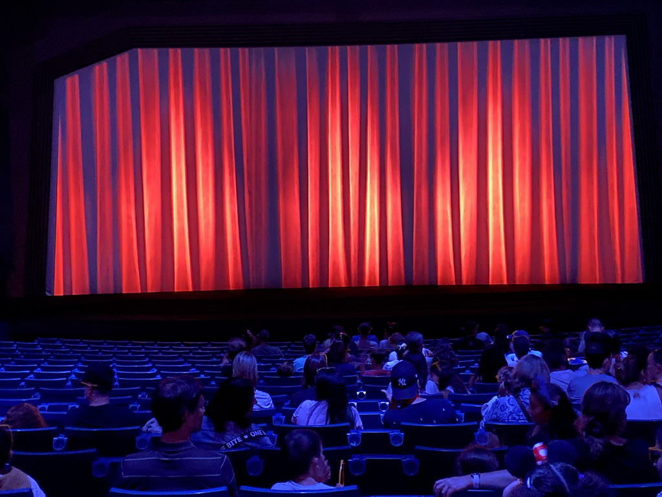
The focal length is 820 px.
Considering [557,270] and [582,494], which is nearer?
[582,494]

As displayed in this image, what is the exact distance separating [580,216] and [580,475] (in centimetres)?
1369

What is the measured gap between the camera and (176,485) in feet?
8.88

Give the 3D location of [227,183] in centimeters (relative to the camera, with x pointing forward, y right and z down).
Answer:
(1573, -200, -125)

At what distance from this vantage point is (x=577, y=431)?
291cm

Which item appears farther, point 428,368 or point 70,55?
point 70,55

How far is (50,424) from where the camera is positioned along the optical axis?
182 inches

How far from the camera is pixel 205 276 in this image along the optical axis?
51.5 feet

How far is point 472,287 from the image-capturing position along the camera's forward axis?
576 inches

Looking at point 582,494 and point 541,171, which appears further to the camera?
point 541,171

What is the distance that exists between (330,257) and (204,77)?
4183 millimetres

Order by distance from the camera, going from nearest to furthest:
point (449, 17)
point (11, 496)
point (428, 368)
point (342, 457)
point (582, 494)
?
1. point (582, 494)
2. point (11, 496)
3. point (342, 457)
4. point (428, 368)
5. point (449, 17)

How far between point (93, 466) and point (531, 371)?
1997 millimetres

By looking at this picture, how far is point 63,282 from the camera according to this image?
51.5 feet

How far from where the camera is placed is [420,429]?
3736 millimetres

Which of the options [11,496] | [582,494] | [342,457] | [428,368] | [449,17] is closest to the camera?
[582,494]

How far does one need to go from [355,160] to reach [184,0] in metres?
4.31

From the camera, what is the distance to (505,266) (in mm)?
15266

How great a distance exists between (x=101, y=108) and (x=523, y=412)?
43.2ft

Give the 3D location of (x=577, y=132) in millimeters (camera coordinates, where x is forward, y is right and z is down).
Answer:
(14891, 4494, -2103)

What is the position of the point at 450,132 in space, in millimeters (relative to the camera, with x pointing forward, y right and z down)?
(15484, 2272, -2199)

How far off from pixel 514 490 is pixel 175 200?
14.2m

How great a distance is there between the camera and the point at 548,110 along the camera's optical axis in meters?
15.0
